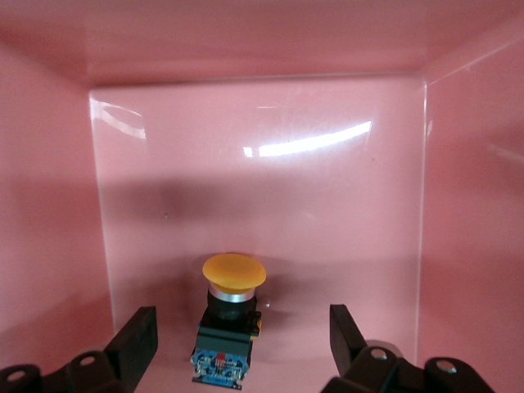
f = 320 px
Measured along the approach axis, the fingertips are short of the pink rectangular plastic bin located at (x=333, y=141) by 5.0 cm.
In the left-right direction, the pink rectangular plastic bin is displaced from the claw by 5.6 cm right.
